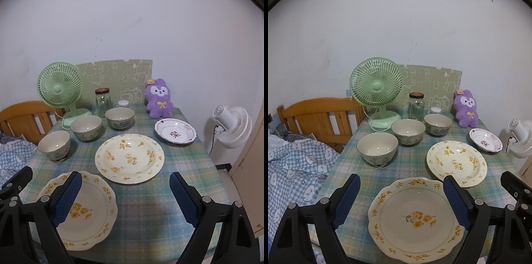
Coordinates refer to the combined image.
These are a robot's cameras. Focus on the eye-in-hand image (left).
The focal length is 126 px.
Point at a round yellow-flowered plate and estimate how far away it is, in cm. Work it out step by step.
Pixel: (129, 157)
Opposite edges: (94, 158), (164, 158)
Span in the image = 164 - 94 = 70 px
Physical span ≈ 20.5 cm
Depth = focal length * physical span / span in the image = 126 * 20.5 / 70 = 36.9 cm
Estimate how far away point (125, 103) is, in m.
0.591
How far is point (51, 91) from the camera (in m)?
0.429
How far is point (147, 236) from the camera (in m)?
0.209
